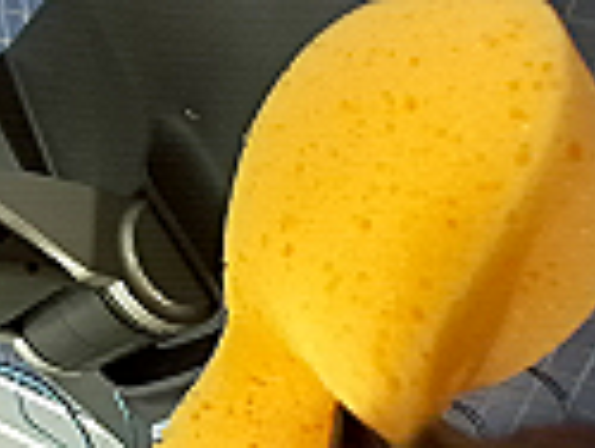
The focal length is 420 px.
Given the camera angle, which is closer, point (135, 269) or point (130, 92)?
point (135, 269)

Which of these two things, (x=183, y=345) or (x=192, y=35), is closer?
(x=192, y=35)

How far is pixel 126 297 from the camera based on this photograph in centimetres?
31.3

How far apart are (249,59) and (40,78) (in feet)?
0.98

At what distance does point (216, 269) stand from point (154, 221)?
62 mm

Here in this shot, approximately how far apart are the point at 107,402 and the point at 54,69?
391 millimetres

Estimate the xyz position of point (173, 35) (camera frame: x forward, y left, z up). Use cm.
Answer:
(34.3, 10.1, 15.4)

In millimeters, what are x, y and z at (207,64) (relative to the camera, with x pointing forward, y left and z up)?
(337, 73, 129)

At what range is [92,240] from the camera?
12.07 inches

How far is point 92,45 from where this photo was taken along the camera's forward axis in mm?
427

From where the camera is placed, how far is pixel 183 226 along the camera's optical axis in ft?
1.11

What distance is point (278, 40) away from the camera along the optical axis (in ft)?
1.01

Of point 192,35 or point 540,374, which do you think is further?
point 540,374

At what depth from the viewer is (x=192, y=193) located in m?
0.34

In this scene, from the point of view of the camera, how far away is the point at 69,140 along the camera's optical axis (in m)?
0.47

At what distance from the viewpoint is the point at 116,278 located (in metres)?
0.31

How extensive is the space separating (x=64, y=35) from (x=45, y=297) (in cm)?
28.6

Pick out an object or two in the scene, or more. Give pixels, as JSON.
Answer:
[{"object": "sponge", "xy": [426, 216]}]
